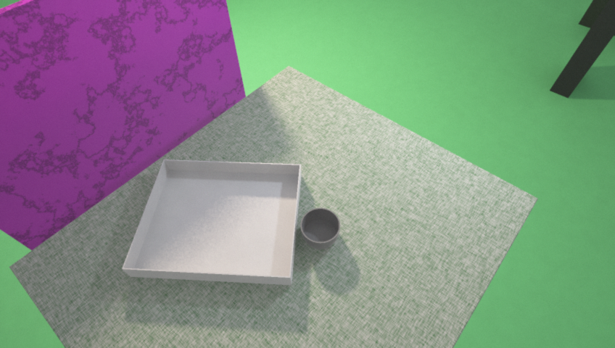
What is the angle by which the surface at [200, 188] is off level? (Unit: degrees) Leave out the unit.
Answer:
0
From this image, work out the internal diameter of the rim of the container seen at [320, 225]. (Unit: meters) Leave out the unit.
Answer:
0.074
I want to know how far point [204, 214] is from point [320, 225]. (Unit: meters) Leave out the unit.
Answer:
0.252
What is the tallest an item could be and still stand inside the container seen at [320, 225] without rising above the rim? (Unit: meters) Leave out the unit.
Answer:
0.037
